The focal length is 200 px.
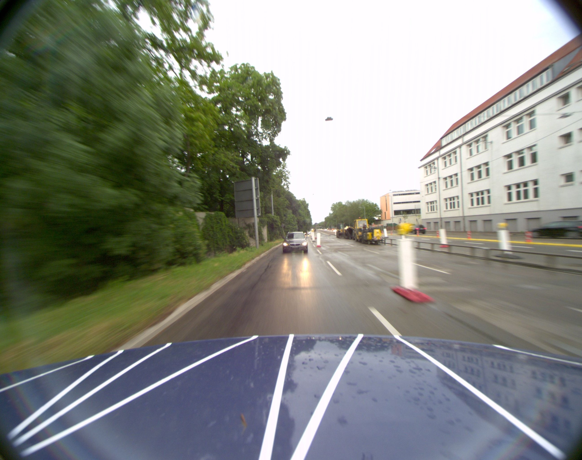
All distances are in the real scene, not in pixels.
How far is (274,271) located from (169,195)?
4.74m

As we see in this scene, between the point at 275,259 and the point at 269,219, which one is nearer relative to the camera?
the point at 275,259

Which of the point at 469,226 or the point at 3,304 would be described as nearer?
the point at 3,304

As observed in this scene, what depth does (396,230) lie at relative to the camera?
64185mm

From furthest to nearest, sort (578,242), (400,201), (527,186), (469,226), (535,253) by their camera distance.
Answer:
(400,201)
(469,226)
(527,186)
(578,242)
(535,253)

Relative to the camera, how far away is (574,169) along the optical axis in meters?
19.0

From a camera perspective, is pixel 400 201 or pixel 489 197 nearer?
pixel 489 197

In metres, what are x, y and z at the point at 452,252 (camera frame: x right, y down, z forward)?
(10.37, 1.31, 13.23)

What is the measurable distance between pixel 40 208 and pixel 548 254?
63.2 feet

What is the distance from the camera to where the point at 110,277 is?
20.9 ft

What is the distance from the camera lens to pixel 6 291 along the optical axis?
476 cm

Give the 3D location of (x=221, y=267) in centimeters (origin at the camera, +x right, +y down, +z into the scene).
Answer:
(-288, 145, 836)

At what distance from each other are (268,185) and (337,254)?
617 inches

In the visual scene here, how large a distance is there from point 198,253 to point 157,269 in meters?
1.91

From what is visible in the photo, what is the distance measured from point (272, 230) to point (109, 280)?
28.9m

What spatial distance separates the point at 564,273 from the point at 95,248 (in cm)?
1501

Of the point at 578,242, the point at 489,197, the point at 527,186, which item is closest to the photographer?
the point at 578,242

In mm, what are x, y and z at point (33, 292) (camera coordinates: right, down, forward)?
(-7577, 1772, 5993)

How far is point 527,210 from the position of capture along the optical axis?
76.0 feet

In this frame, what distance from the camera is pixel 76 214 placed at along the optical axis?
3.79 meters

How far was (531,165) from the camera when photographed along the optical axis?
23.0 m

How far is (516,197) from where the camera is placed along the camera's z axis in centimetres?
2458

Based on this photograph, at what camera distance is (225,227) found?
17589mm
